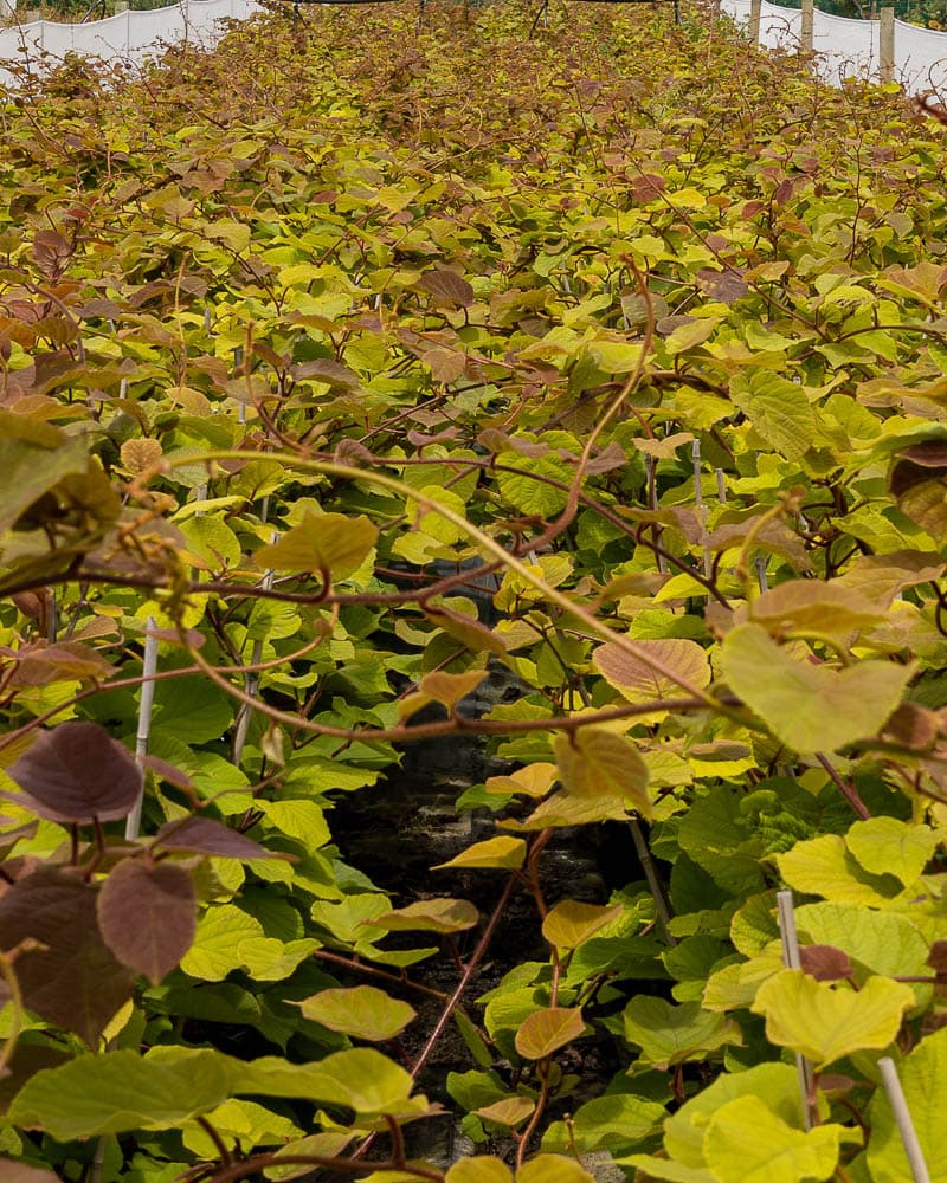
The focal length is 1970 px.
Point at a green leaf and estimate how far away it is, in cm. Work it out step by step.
Position in the image: (120, 1093)
Endpoints: (11, 1107), (229, 1079)
Span in the image = √((229 - 11)² + (1107 - 1079)²) = 220 px
Actual span ≈ 15.3 cm
Depth = focal length · actual span / span in the image = 1970 · 15.3 / 220 = 137.0 cm
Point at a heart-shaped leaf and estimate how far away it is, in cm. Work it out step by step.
Position in the image: (811, 691)
Endpoints: (723, 665), (889, 715)
Span in the image = √((889 - 723)² + (715 - 665)²) = 173 px
Actual span ≈ 10.8 cm
Depth = focal length · actual span / span in the image = 1970 · 10.8 / 173 = 123.0 cm
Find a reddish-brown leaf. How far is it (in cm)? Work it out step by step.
Position in the image: (78, 775)
Endpoints: (11, 765), (141, 783)
Span in the image = √((141 - 11)² + (783 - 765)²) = 131 px
Actual span ≈ 9.4 cm
Depth = focal length · actual span / span in the image = 1970 · 9.4 / 131 = 141.4 cm
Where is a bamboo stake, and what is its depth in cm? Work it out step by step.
Position in the image: (793, 964)
Endpoints: (784, 891), (810, 1127)
Span in the image = √((810 - 784)² + (1127 - 891)²) = 237 px
Actual span ≈ 17.4 cm
Depth = focal length · actual span / span in the image = 1970 · 17.4 / 237 = 144.6 cm
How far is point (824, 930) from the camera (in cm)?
158.2
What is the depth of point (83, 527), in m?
1.312
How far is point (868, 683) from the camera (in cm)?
125.4
